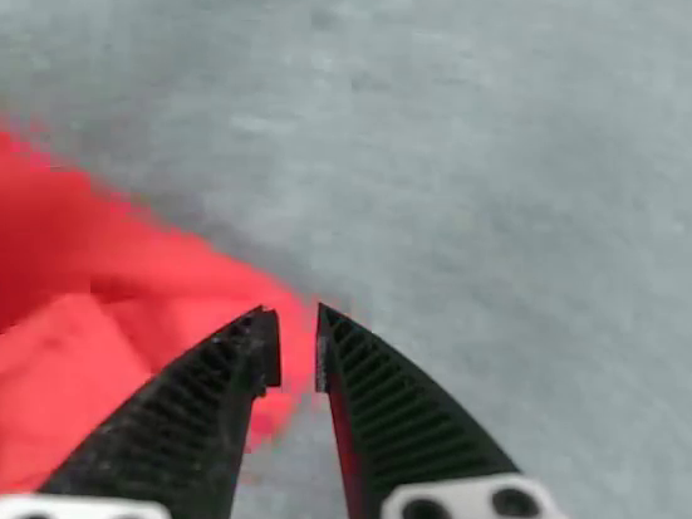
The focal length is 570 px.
Q: farther from camera: the spot at (x=661, y=72) or the spot at (x=33, y=86)?
A: the spot at (x=661, y=72)
Q: Determine whether the spot at (x=661, y=201) or the spot at (x=126, y=116) is closer to the camera.
A: the spot at (x=126, y=116)
Q: Does the spot at (x=156, y=206) sit beyond the 12 in mark from the camera? Yes or no?
A: no
Q: Please report the distance between the lens and the spot at (x=197, y=73). Round it.
A: 9 in
Q: How far would I have to move to get from the spot at (x=156, y=206) to the spot at (x=661, y=72) in a straight line? Round it.
A: 9 in
Q: Guess how far the spot at (x=300, y=109) is from the lens. Round it.
A: 9 in
Q: Distance of the spot at (x=661, y=201) relative to the spot at (x=33, y=86)? Round it.
A: 11 in
